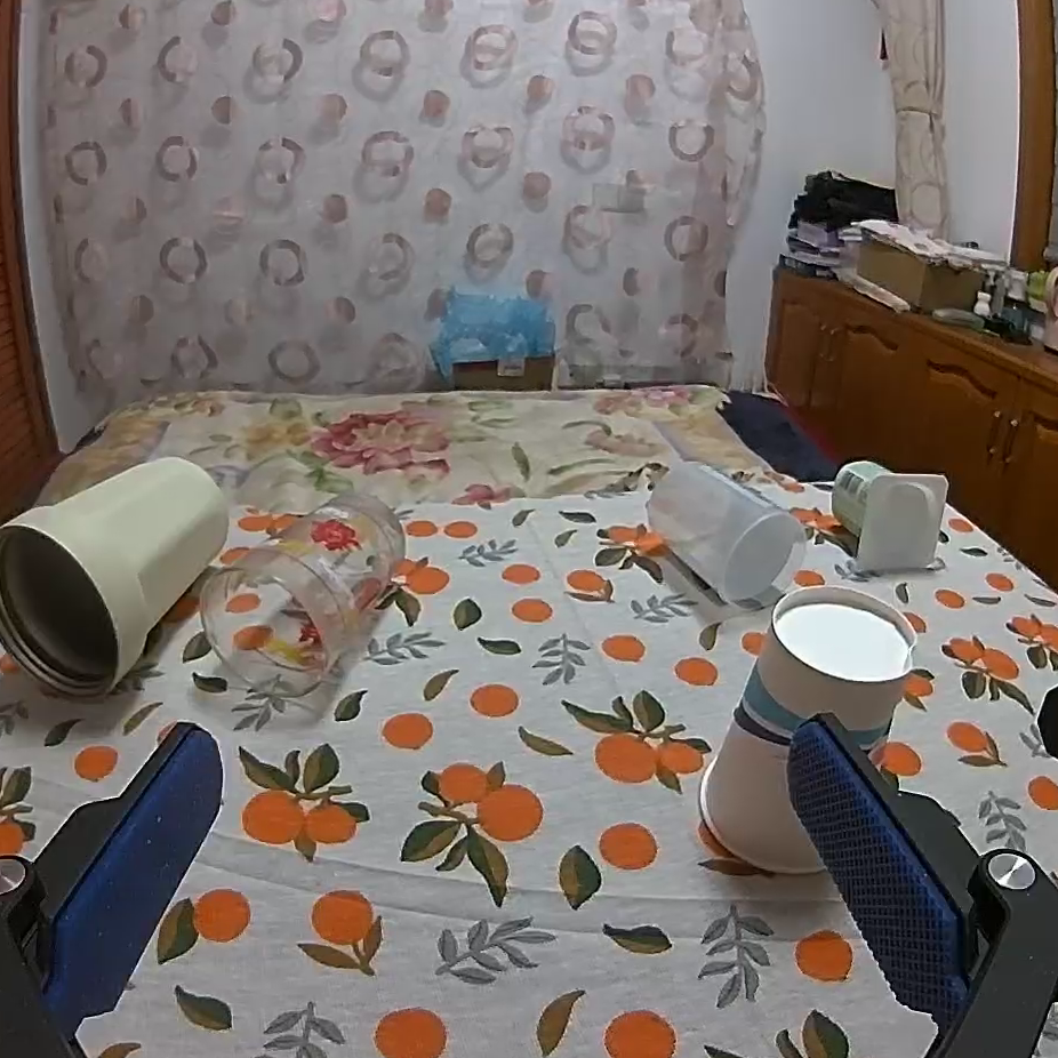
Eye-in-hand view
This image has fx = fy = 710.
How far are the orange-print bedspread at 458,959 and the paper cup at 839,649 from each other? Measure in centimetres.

About 15.5 cm.

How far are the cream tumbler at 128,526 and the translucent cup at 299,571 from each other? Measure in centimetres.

About 9.5 cm.

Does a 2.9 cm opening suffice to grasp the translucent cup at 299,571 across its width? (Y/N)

N.

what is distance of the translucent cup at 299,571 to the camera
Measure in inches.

About 11.3 in.

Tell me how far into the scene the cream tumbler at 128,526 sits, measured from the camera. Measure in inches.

About 11.8 in.

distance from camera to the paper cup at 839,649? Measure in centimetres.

About 20.1 cm.

